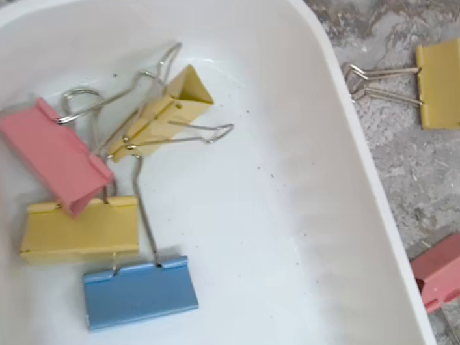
[request] Suppose the pink clip at column 68, row 169 and the yellow binder clip at column 442, row 66 switched positions. On which side of the pink clip at column 68, row 169 would the yellow binder clip at column 442, row 66 then be, right or left?
[reply] left
[request] If you swept your eyes down from the top edge of the picture, which of the pink clip at column 68, row 169 or the yellow binder clip at column 442, row 66 would you come to first?
[reply] the yellow binder clip
[request] Would pulling the pink clip at column 68, row 169 toward the yellow binder clip at column 442, row 66 mean dragging it to the right in the image?
[reply] yes
